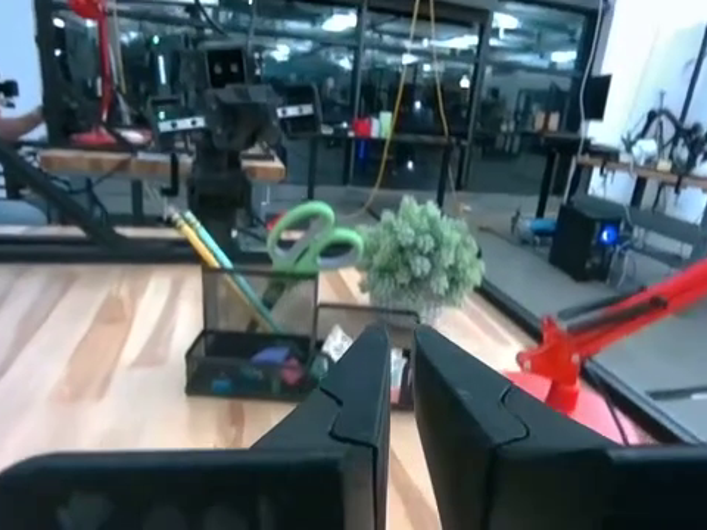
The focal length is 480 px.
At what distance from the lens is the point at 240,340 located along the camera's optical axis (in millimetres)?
435

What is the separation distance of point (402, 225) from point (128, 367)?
0.301 metres

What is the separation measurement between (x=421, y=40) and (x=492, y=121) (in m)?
1.073

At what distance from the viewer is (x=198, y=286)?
62.4 cm

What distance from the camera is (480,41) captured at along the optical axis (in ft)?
15.096

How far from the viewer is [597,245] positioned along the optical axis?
10.340ft

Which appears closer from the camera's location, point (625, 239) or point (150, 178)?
point (150, 178)

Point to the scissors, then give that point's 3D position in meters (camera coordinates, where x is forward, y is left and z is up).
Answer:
(311,237), at (0.412, 0.036, 0.024)

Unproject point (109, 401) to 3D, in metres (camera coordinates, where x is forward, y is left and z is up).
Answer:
(0.389, 0.197, -0.110)

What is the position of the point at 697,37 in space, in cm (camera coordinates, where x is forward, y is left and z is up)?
(340.6, -253.2, 167.3)

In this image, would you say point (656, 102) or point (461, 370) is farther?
point (656, 102)

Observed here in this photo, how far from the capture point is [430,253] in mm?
493

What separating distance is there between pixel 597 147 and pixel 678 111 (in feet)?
2.145

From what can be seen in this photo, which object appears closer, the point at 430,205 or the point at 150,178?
the point at 430,205

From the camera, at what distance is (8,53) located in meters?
2.956

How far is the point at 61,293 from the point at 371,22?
4.544 metres

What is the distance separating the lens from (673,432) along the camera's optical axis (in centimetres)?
38.0

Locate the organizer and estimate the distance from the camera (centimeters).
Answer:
(252, 349), 43.6 centimeters

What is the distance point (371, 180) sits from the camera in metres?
4.546
